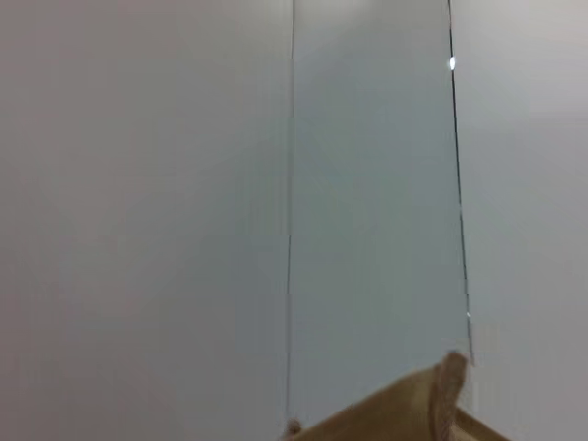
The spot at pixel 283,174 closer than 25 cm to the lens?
no
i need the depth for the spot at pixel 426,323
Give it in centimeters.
about 74.9 cm
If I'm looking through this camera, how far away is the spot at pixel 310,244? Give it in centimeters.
about 61.3 cm
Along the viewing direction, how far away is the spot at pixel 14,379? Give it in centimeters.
about 36.3 cm
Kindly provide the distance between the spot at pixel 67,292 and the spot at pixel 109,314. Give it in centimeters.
about 3.7 cm
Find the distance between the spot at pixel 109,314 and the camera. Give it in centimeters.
about 42.2 cm
